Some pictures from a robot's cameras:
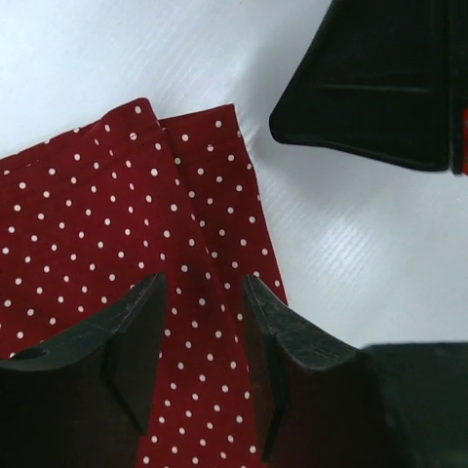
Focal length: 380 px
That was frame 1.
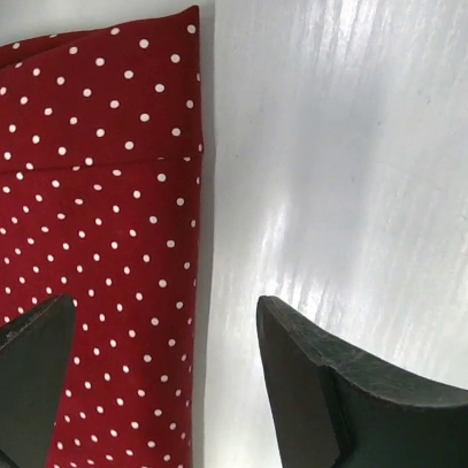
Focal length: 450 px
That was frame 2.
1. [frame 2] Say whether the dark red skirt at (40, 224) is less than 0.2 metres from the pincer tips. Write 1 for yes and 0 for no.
1
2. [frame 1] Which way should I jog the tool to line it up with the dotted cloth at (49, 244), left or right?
left
